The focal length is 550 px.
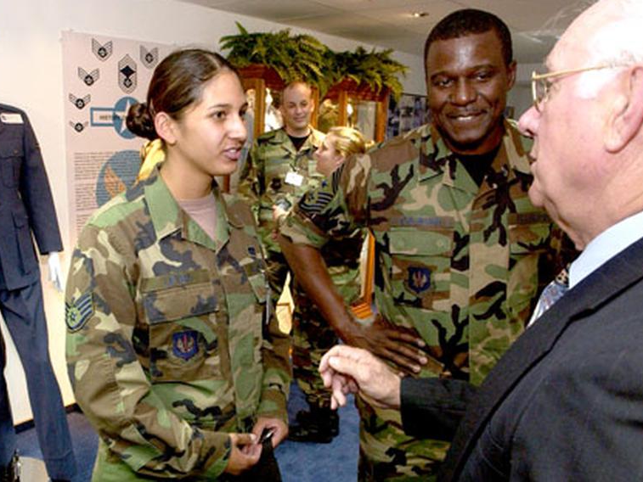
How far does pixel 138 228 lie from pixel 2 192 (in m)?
1.66

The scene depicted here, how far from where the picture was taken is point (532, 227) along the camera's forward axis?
5.06 ft

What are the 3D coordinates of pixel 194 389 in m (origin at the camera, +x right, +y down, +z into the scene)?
(-0.32, 0.37, 1.38)

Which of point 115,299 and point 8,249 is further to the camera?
point 8,249

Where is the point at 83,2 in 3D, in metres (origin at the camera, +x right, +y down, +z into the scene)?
(-1.40, -1.41, 3.20)

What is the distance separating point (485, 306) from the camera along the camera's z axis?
1526 mm

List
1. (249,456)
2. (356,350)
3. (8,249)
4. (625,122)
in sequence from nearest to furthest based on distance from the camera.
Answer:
1. (625,122)
2. (356,350)
3. (249,456)
4. (8,249)

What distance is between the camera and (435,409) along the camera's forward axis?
44.6 inches

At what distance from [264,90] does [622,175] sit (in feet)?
11.6

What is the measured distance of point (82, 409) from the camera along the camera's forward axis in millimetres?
1284

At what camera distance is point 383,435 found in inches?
63.8

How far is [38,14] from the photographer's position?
300 cm

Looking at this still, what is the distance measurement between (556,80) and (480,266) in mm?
812

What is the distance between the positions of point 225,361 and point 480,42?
1.06 m

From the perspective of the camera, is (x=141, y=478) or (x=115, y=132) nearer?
(x=141, y=478)

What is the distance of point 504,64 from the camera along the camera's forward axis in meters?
1.49

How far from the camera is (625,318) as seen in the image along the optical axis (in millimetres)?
581

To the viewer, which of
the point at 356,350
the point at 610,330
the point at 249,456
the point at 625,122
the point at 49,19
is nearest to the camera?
the point at 610,330

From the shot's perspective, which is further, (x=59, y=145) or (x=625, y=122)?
(x=59, y=145)

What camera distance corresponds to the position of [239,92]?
1503mm

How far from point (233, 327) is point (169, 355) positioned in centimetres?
18

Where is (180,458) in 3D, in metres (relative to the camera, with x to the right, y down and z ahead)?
(-0.34, 0.52, 1.29)

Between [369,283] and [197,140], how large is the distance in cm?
434
